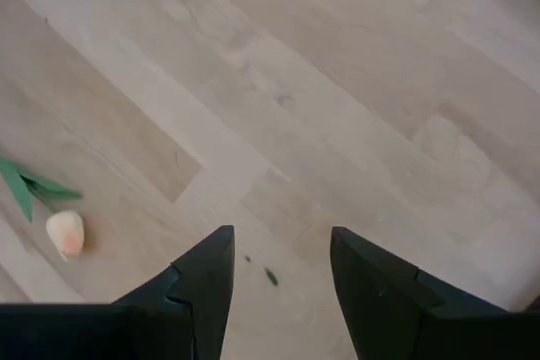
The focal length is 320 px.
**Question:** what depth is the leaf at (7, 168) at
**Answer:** about 348 millimetres

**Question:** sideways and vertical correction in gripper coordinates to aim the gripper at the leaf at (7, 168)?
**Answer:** left by 280 millimetres, down by 53 millimetres

